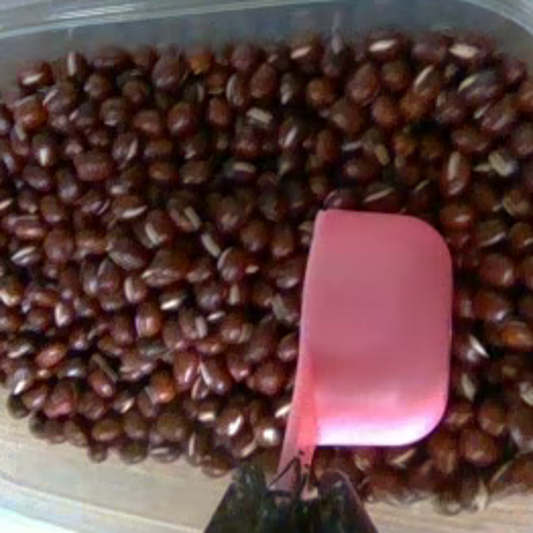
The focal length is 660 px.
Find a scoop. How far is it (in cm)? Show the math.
Position in the image: (371, 393)
Endpoints: (361, 444), (392, 214)
Apparent span = √((392 - 361)² + (444 - 214)²) = 232 px
Real span ≈ 4.0 cm
Depth = focal length × real span / apparent span = 660 × 4.0 / 232 = 11.4 cm
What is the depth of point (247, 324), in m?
0.139
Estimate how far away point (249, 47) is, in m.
0.133
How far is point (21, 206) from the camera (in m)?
0.151
